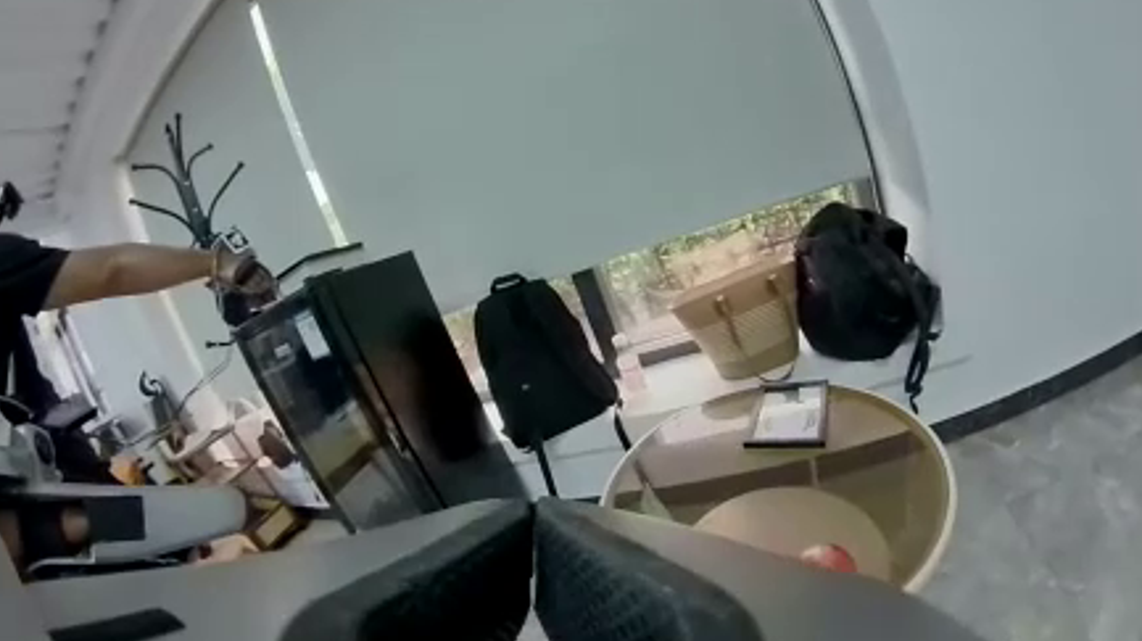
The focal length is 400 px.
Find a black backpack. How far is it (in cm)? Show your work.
Position in the image: (544, 375)
Endpoints: (490, 296), (572, 426)
Apparent size = √((572 - 490)² + (426 - 296)²) = 154 px
Real size ≈ 48.6 cm
Distance from the camera = focal length · real size / apparent size = 400 · 48.6 / 154 = 126.2 cm
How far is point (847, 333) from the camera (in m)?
0.861
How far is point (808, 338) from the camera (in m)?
0.996
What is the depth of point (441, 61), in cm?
124.1
